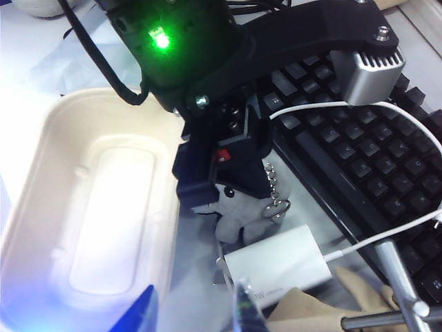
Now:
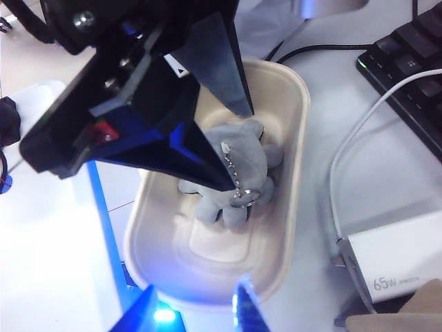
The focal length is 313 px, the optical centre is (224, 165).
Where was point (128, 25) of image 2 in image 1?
moved
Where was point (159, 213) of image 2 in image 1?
[32, 249]
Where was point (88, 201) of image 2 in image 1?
out of view
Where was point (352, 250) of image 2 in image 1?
[228, 267]
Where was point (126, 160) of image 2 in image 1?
moved
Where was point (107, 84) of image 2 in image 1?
moved
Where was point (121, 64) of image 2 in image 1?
moved
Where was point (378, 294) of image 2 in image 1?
hidden
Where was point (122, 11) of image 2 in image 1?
moved
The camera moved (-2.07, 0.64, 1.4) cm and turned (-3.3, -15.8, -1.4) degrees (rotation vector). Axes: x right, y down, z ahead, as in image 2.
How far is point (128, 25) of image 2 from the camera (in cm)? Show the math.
Match in image 1: it moved, so can't triangulate
Depth ≈ 11.8 cm
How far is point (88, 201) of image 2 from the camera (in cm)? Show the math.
Match in image 1: out of view, so can't triangulate
Depth ≈ 29.1 cm
